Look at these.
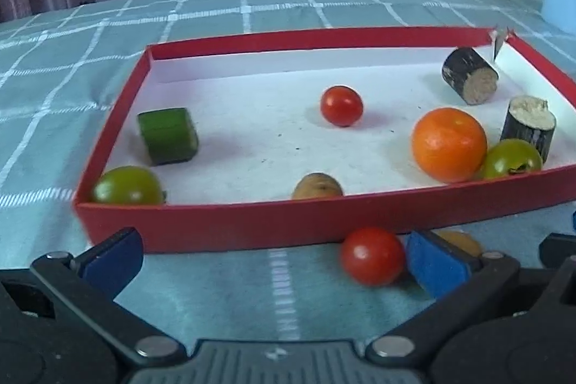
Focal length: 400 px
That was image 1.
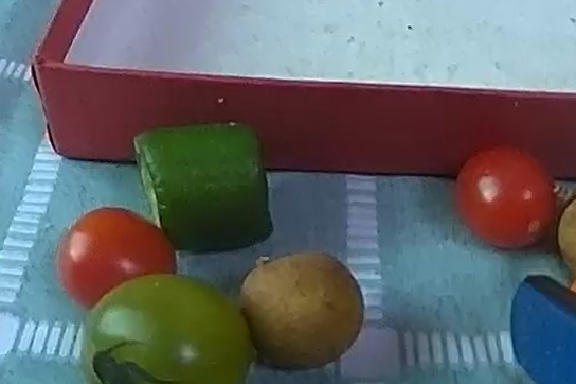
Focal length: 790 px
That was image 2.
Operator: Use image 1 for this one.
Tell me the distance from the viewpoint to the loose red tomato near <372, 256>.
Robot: Approximately 0.152 m.
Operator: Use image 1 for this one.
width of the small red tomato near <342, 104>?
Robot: Close to 0.027 m.
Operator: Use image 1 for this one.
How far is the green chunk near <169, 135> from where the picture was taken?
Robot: About 0.220 m.
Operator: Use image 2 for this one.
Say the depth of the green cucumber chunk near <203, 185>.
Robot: 0.183 m, roughly.
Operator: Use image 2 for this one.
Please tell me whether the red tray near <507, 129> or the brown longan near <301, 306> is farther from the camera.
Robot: The farther one is the red tray.
